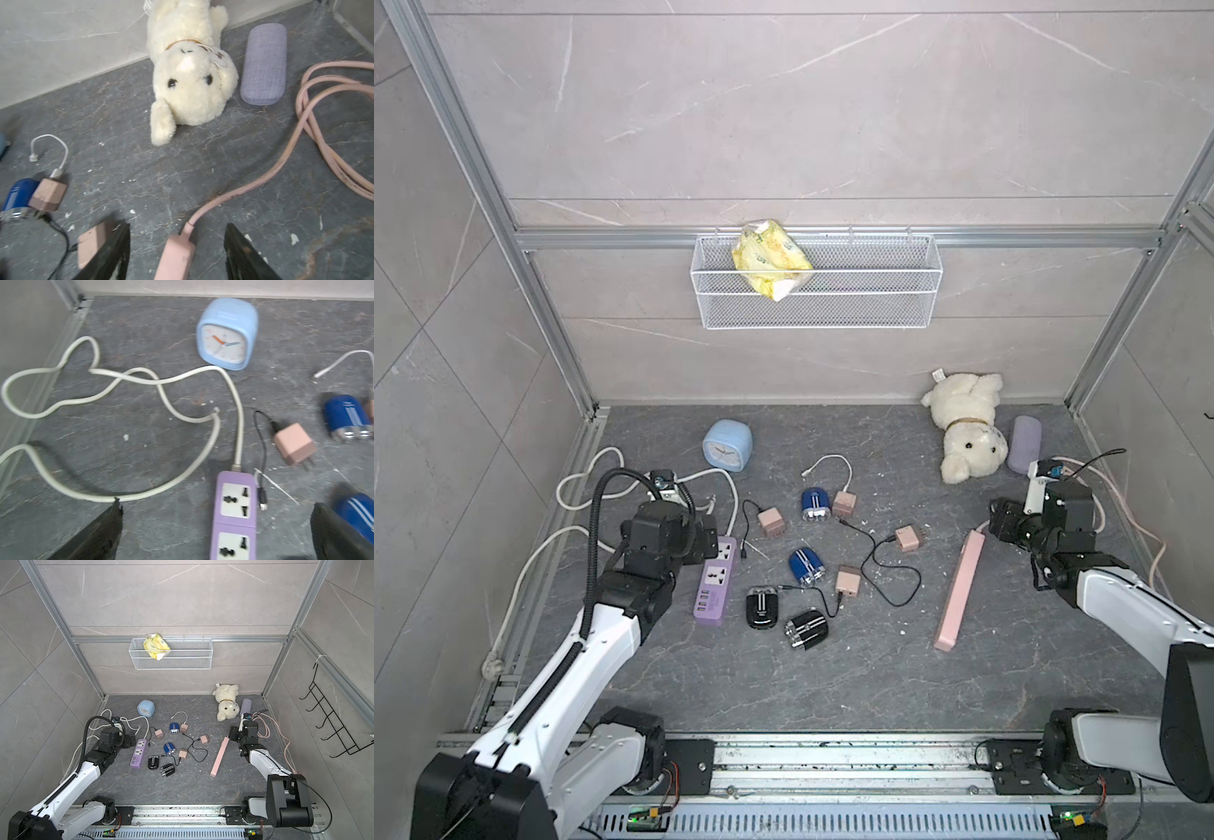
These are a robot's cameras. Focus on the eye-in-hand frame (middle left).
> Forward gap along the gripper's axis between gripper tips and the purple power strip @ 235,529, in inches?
2.9 in more.
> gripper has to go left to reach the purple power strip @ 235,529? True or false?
false
